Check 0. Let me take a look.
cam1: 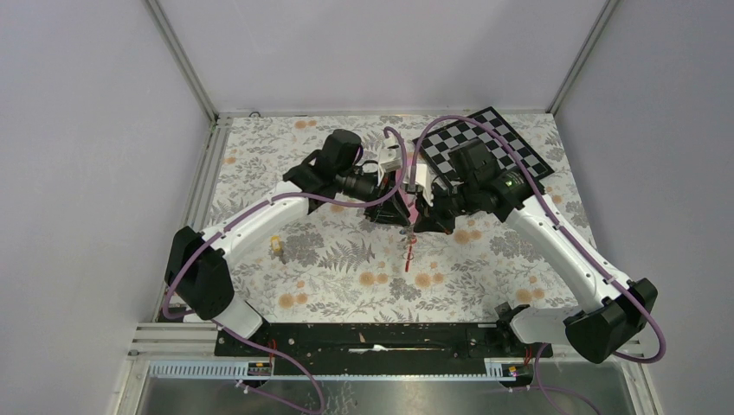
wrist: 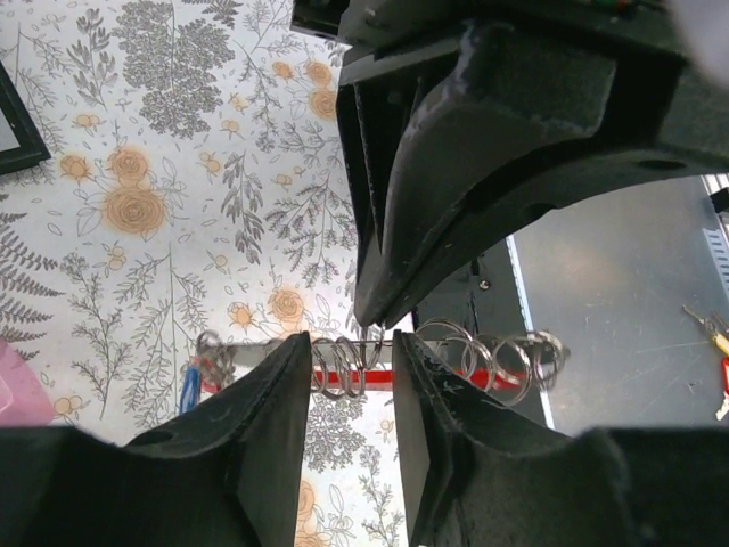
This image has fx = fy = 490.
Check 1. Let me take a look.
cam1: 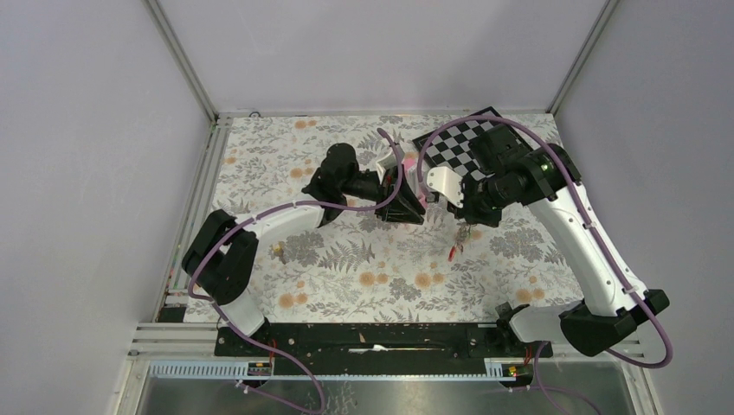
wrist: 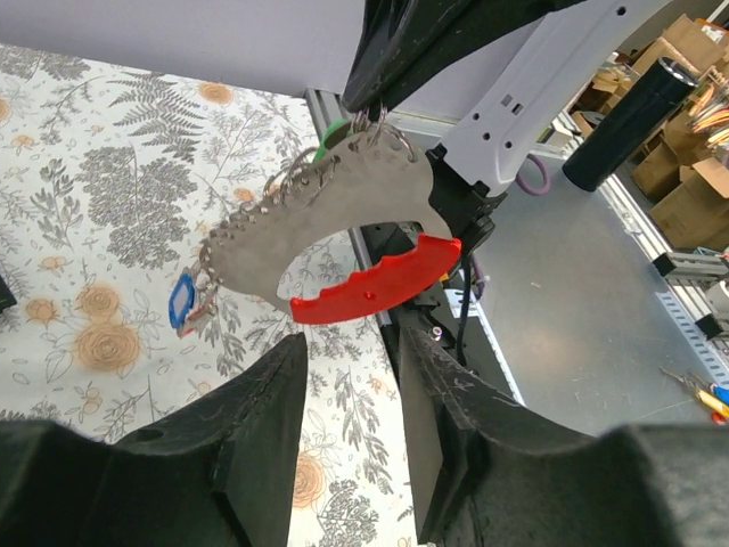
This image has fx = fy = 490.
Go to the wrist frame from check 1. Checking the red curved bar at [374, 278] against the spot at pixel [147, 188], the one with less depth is the red curved bar at [374, 278].
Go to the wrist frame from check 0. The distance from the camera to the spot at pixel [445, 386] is 9.6 cm.
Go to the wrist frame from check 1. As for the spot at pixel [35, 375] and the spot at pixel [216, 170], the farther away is the spot at pixel [216, 170].
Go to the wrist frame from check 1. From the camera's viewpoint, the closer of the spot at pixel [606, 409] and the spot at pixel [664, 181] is the spot at pixel [606, 409].
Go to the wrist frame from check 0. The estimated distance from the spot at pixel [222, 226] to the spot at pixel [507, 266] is 28.4 cm.
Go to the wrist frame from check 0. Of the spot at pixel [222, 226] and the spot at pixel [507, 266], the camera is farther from the spot at pixel [507, 266].
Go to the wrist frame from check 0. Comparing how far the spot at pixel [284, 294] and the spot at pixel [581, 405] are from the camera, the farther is the spot at pixel [581, 405].
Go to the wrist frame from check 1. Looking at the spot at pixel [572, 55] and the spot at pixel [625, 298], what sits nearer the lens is the spot at pixel [572, 55].
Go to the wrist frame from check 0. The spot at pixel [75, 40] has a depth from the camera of 41.8 cm.
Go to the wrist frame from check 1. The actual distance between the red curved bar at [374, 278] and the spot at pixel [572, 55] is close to 23.6 cm.
